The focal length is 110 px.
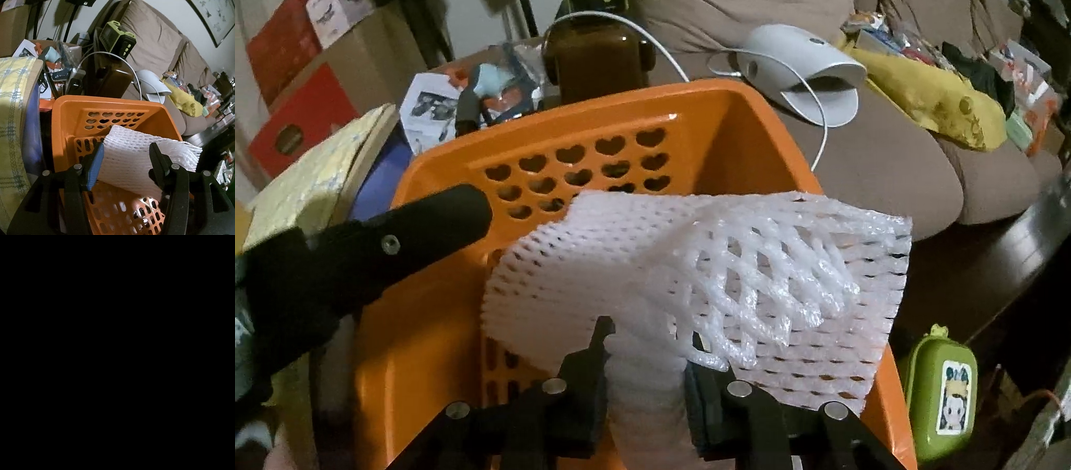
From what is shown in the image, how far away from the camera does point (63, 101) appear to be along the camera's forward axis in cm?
14.4

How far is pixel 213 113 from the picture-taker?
1054mm

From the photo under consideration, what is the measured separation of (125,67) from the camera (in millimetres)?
258

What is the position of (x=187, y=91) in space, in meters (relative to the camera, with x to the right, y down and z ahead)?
(0.527, -0.195, 0.711)

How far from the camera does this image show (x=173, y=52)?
705 mm

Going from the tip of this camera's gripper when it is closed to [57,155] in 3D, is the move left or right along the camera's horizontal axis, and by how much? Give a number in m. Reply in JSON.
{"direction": "left", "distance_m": 0.076}

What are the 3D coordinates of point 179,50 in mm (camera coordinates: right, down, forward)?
(564, -621, 776)

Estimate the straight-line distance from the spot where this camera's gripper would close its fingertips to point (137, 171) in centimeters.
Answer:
6.6

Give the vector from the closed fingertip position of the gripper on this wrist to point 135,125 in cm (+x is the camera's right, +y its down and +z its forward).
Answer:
(3.6, -1.3, 14.7)

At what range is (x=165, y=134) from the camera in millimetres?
235

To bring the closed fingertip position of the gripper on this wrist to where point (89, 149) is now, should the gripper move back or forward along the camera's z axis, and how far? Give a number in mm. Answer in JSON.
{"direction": "forward", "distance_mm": 78}

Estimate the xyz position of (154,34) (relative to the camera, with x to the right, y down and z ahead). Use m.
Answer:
(0.230, -0.542, 0.555)

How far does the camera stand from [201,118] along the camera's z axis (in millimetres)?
855

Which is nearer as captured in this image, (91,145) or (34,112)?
(34,112)

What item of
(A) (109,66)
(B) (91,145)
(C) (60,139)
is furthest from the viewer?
(A) (109,66)

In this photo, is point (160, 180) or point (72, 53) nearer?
point (160, 180)

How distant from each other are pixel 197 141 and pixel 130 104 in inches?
71.13

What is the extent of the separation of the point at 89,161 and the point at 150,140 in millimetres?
133

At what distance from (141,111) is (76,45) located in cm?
54.4

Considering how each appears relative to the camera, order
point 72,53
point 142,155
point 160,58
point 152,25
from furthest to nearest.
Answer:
point 160,58 → point 152,25 → point 72,53 → point 142,155

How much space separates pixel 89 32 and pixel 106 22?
16.9cm

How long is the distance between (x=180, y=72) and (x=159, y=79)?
0.56 meters

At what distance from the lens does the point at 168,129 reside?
0.23 meters

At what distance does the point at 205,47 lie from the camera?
38.27 inches

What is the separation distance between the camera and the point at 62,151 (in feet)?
0.37

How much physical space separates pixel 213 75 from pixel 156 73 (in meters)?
2.04

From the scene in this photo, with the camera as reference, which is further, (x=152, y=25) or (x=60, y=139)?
(x=152, y=25)
